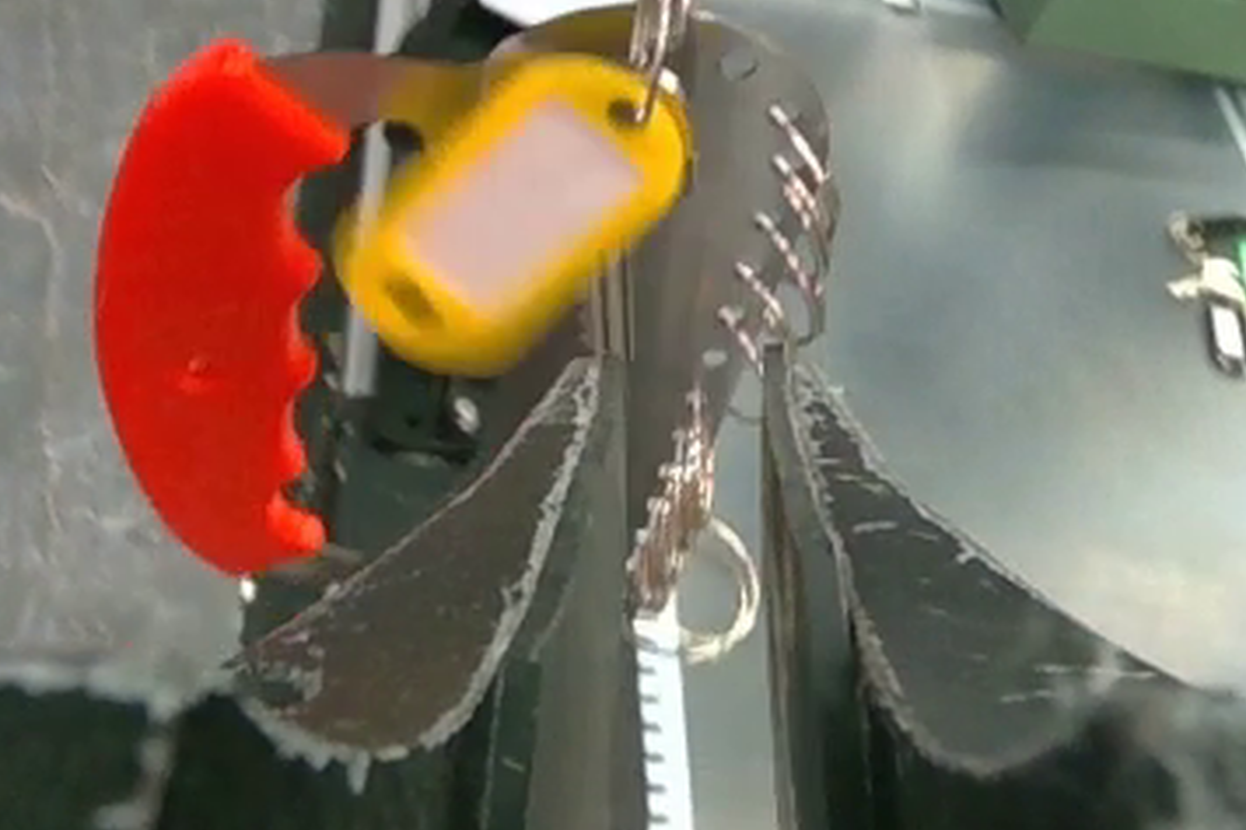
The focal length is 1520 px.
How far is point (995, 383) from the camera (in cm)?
70.8
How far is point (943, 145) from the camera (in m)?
0.820
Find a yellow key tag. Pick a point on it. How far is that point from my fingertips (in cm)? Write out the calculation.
Where the fingertips would meet: pixel (692, 386), depth ≈ 14.9 cm
Yellow key tag: pixel (537, 190), depth ≈ 16.0 cm
Ahead = object depth - fingertip depth = 16.0 - 14.9 = 1.1 cm
Right of the fingertips ≈ -1.7 cm
Down from the fingertips ≈ -1.9 cm
Total distance = sqrt(ahead^2 + right^2 + down^2) = sqrt(1.1^2 + (-1.7)^2 + (-1.9)^2) = 2.8 cm
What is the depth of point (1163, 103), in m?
0.917
